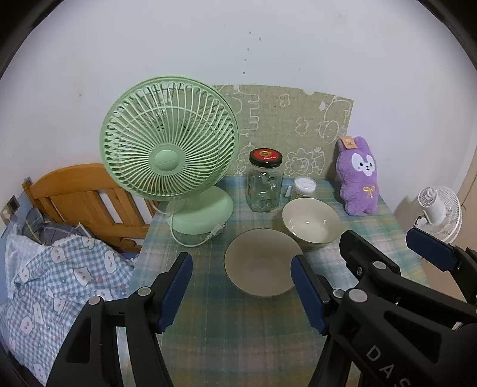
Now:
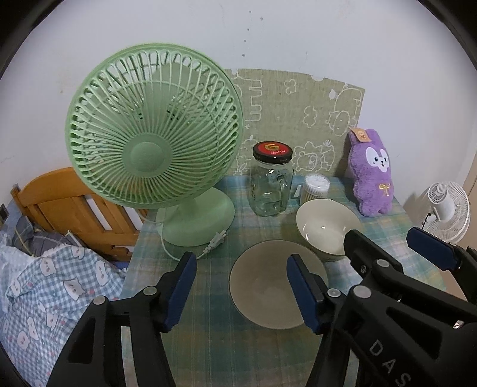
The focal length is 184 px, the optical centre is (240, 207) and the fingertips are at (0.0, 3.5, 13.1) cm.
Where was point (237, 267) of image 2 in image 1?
[231, 249]
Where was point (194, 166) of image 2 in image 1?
[201, 168]
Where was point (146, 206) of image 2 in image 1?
[162, 197]
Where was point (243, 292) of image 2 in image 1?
[237, 269]
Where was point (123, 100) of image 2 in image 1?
[149, 117]
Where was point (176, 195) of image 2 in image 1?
[186, 189]
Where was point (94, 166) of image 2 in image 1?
[124, 165]
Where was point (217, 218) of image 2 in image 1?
[218, 211]
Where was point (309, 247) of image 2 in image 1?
[293, 237]
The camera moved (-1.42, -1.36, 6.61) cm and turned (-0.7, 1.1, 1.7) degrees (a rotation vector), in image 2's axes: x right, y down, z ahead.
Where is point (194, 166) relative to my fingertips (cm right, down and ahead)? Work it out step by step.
In image 1: (201, 168)
Lens distortion: small
Without the rotation = (201, 168) rotated by (0.7, -1.1, -1.7) degrees = (196, 167)
Parallax in x = 196 − 194 = 2 px, too small to triangulate
Depth ≈ 19.0 cm
Right of the camera ≈ -4.9 cm
Down from the camera ≈ -4.4 cm
From the fingertips = (right, down, depth) − fingertips = (-4.9, -4.4, 19.0) − (0.0, 3.5, 13.1) = (-4.9, -7.9, 5.9) cm
Would the fingertips close on that exact spot? no
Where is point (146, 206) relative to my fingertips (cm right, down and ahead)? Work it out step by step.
In image 1: (162, 197)
Lens distortion: too large to triangulate
Depth ≈ 21.6 cm
Right of the camera ≈ -12.2 cm
Down from the camera ≈ -0.2 cm
From the fingertips = (right, down, depth) − fingertips = (-12.2, -0.2, 21.6) − (0.0, 3.5, 13.1) = (-12.2, -3.7, 8.5) cm
Would the fingertips close on that exact spot? no
